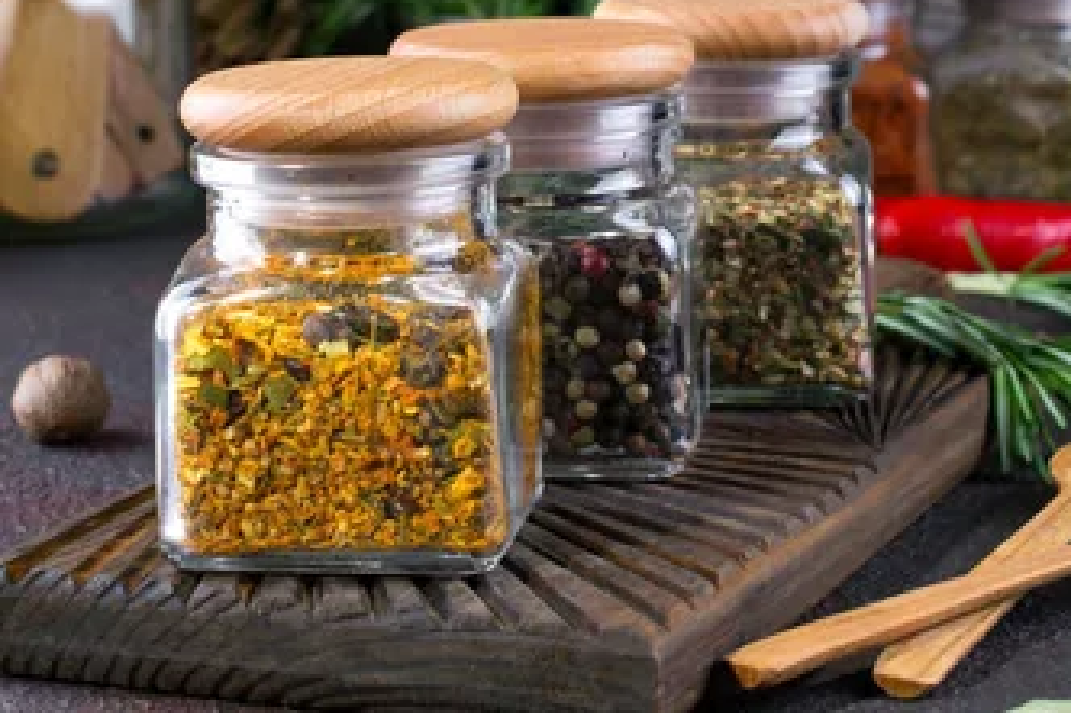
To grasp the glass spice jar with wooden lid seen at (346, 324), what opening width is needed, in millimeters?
66 mm
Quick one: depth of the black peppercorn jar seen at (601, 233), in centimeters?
75.5 cm
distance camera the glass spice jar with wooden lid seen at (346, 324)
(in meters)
0.696 m
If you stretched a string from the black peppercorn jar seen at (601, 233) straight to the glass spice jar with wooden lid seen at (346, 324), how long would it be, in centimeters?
7.4 cm
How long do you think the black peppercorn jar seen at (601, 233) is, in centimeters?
8.7 cm
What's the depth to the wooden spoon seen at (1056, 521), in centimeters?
75.7 cm
